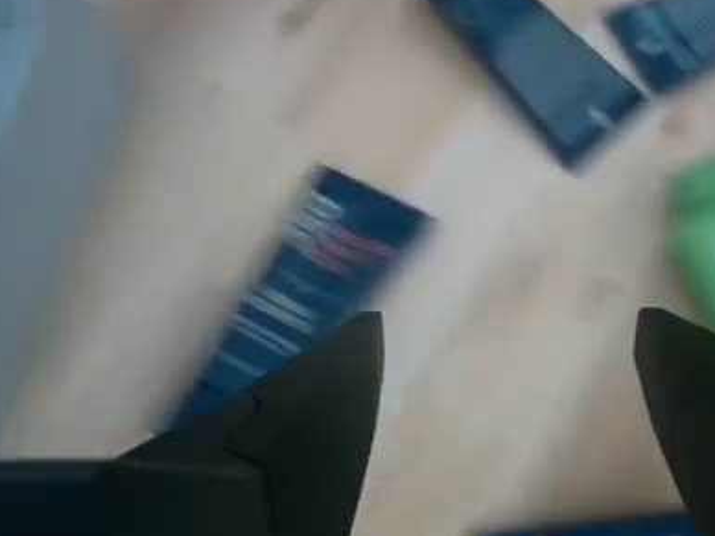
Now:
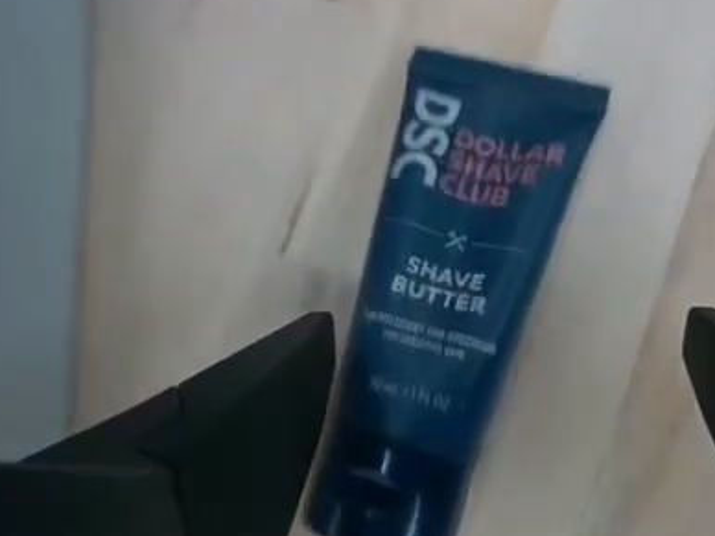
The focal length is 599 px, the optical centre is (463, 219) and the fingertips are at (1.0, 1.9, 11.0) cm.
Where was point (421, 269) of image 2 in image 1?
[276, 295]
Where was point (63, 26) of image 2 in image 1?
[113, 101]
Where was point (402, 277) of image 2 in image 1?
[263, 297]
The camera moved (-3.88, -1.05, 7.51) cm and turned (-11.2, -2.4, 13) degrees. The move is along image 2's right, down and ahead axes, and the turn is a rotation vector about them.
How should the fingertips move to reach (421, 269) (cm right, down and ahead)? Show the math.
Same point in image 1: (276, 295)
Lens distortion: small
With the camera's turn undone = (276, 295) rotated by (11.2, 2.4, -13) degrees = (313, 215)
Shift in x = 313 - 421 = -108 px
Pixels from centre = 313 - 463 = -150 px
Depth = (focal length * move right - pixels from centre * move ahead) / shift = (599 * (-3.88) - (-150) * 7.51) / (-108) = (-2324.12 - (-1126.5)) / (-108) = -1197.62 / (-108) = 11.1 cm
Right of the camera = (x - centre x) * depth / focal length = (421 - 463) * 11.1 / 599 = -0.8 cm
Down from the camera = (y - centre y) * depth / focal length = (269 - 219) * 11.1 / 599 = 0.9 cm
Offset = (right, down, depth) - fingertips = (-0.8, 0.9, 11.1) - (1.0, 1.9, 11.0) = (-1.8, -1.0, 0.1) cm
Would the fingertips close on that exact spot? yes
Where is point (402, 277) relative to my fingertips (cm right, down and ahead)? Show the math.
Same point in image 1: (263, 297)
Lens distortion: small
With the camera's turn undone = (263, 297) rotated by (11.2, 2.4, -13) degrees = (302, 219)
Shift in x = 302 - 402 = -100 px
Pixels from centre = 302 - 463 = -161 px
Depth = (focal length * move right - pixels from centre * move ahead) / shift = (599 * (-3.88) - (-161) * 7.51) / (-100) = (-2324.12 - (-1209.11)) / (-100) = -1115.01 / (-100) = 11.2 cm
Right of the camera = (x - centre x) * depth / focal length = (402 - 463) * 11.2 / 599 = -1.1 cm
Down from the camera = (y - centre y) * depth / focal length = (277 - 219) * 11.2 / 599 = 1.1 cm
Offset = (right, down, depth) - fingertips = (-1.1, 1.1, 11.2) - (1.0, 1.9, 11.0) = (-2.1, -0.8, 0.2) cm
Would the fingertips close on that exact spot? maybe
